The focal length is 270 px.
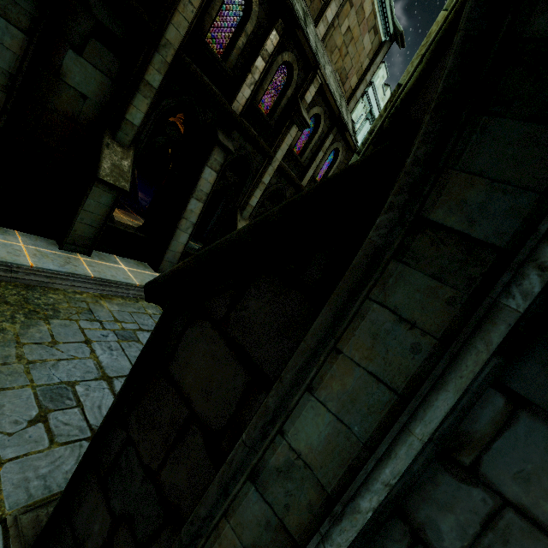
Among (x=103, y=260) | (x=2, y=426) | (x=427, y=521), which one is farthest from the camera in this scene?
(x=103, y=260)

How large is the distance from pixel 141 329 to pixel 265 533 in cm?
567

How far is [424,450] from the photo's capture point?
98cm

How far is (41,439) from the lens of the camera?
302 centimetres

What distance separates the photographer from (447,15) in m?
1.48

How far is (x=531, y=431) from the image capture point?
3.35ft

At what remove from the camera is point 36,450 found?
2.89 m

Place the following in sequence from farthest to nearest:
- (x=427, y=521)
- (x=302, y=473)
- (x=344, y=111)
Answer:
1. (x=344, y=111)
2. (x=427, y=521)
3. (x=302, y=473)

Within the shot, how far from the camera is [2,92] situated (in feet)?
16.1

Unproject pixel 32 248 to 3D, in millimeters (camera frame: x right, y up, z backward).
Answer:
(-5228, 546, -5922)

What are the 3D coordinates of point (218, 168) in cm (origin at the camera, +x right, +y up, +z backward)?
(-180, 344, -891)

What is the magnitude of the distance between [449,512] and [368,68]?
17.6 metres

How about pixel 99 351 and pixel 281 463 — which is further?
pixel 99 351

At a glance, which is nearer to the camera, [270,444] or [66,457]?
[270,444]

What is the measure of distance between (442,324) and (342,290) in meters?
0.35

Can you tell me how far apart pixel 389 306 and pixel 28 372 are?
470cm

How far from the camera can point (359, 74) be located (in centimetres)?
1382

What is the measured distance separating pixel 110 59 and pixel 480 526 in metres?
8.77

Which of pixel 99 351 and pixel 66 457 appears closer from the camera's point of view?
pixel 66 457

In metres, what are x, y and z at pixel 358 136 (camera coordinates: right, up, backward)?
(6.39, 10.42, -20.77)

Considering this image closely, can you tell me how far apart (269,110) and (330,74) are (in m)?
4.20

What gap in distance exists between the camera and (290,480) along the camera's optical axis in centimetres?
106

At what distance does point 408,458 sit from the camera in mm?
870
